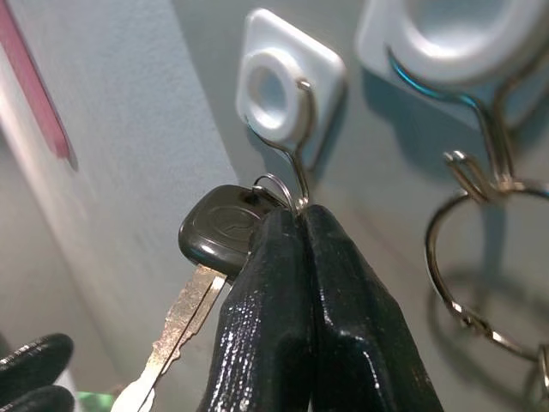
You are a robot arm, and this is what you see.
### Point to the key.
[222, 227]

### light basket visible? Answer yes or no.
no

